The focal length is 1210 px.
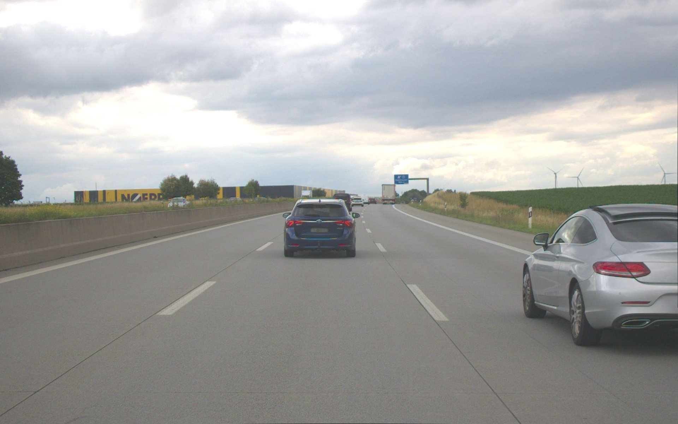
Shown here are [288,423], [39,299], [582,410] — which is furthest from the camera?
[39,299]

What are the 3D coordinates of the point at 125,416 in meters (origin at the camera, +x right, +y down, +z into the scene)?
(-1.45, 1.42, 8.31)

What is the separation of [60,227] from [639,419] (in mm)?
21859

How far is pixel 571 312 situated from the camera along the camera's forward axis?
1314 cm

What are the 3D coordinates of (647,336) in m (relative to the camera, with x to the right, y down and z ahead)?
(2.62, 1.08, 10.21)

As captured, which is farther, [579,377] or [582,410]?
[579,377]

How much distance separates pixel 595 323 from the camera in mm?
11958

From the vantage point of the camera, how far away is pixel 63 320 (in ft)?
47.7

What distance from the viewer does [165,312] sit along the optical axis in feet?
50.7

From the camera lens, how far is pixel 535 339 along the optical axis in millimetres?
12851

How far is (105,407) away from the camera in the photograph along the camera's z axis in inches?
339

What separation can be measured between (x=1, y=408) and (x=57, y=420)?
60cm

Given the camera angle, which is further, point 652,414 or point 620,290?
point 620,290

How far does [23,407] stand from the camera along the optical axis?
28.3 feet

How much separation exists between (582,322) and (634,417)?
428 centimetres

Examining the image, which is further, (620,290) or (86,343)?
(86,343)

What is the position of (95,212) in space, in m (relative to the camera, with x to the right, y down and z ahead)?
(-6.70, 0.12, 33.69)

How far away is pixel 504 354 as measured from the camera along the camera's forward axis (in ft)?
37.9

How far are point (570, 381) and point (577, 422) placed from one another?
1870 mm

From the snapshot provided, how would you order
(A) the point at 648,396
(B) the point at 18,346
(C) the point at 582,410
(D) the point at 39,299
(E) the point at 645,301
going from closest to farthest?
(C) the point at 582,410
(A) the point at 648,396
(E) the point at 645,301
(B) the point at 18,346
(D) the point at 39,299

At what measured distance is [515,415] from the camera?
8.40 metres

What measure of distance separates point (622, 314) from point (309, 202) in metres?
17.8

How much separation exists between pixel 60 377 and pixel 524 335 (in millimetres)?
5437
